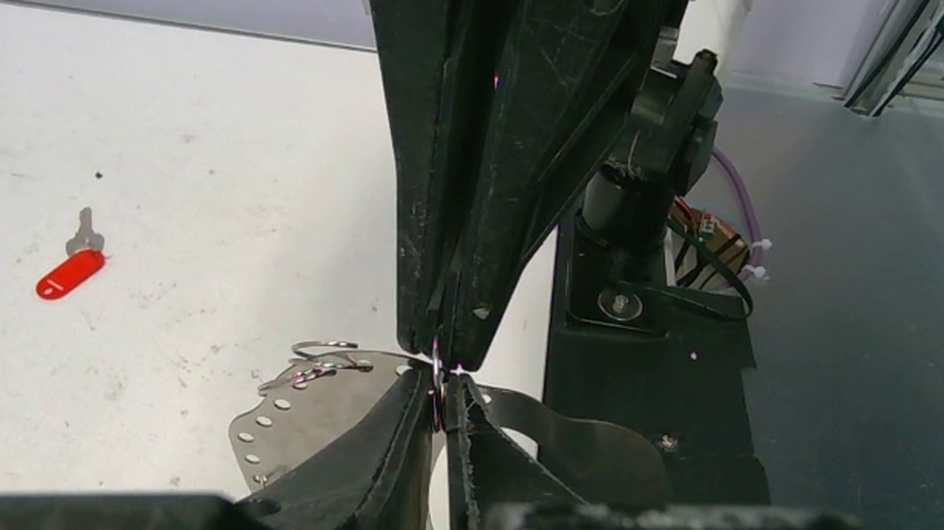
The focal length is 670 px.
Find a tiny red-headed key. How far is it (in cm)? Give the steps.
Position in the image: (85, 262)
Endpoints: (41, 296), (99, 251)
Span in pixels = √((99 - 41)² + (296 - 251)²) = 73 px
Real span ≈ 4.8 cm
Depth = focal length × real span / span in pixels = 670 × 4.8 / 73 = 44.1 cm
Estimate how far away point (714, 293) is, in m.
0.474
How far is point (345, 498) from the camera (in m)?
0.078
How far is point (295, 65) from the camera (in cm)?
65.5
